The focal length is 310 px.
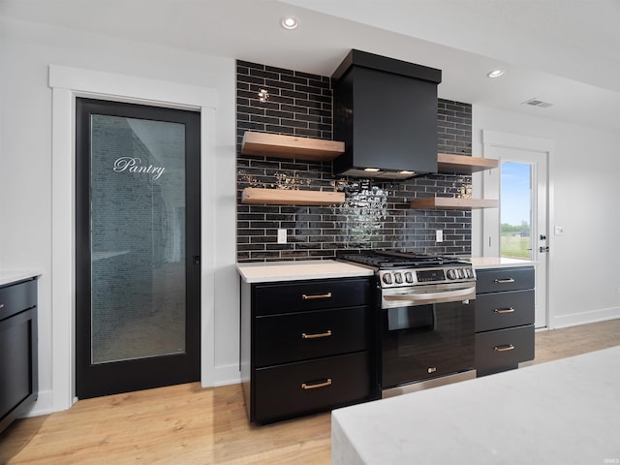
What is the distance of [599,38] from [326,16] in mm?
2585

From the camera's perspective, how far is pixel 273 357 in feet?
6.22

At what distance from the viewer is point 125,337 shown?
2.34 m

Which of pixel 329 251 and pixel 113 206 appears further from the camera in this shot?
pixel 329 251

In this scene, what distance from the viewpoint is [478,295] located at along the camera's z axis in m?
2.46

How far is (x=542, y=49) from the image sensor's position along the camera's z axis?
2662 millimetres

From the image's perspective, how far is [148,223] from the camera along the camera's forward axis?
7.86ft

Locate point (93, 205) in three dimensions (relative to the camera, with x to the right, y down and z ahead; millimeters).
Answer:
(-1593, -196, 2270)

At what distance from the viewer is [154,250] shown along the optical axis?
7.89 feet

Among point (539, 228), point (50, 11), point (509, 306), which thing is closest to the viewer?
point (50, 11)

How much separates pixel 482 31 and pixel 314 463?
319 cm

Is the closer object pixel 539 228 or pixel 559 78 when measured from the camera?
pixel 559 78

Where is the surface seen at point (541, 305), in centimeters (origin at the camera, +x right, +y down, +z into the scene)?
(282, 89, 377)

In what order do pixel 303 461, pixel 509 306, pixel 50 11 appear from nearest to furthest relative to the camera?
pixel 303 461 → pixel 50 11 → pixel 509 306

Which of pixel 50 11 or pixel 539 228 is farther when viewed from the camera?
pixel 539 228

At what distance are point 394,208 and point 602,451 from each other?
2746 millimetres

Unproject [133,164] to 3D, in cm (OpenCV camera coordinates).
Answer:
(-135, -52, 235)

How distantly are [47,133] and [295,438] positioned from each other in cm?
256

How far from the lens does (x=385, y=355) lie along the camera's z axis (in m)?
2.06

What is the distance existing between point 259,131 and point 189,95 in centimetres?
58

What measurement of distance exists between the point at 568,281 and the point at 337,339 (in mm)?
3680

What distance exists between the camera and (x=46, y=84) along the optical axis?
2092mm

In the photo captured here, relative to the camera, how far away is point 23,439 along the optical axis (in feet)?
5.88
